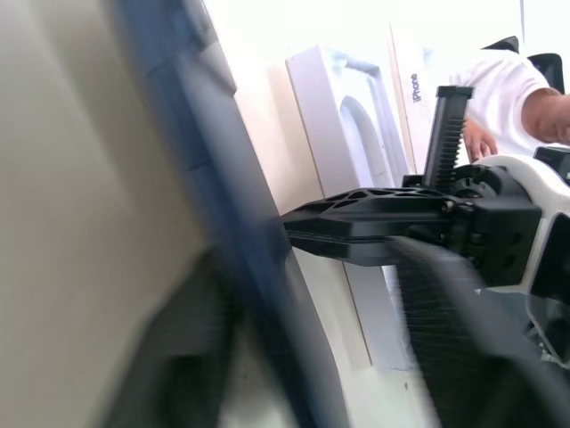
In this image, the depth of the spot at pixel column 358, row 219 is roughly 13.7 centimeters.
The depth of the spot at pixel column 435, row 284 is 7.4 centimeters.
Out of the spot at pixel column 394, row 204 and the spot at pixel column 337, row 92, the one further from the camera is the spot at pixel column 337, row 92.
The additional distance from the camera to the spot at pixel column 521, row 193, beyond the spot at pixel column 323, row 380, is 3.2 centimeters.
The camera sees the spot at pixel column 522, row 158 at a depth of 15.6 centimeters.
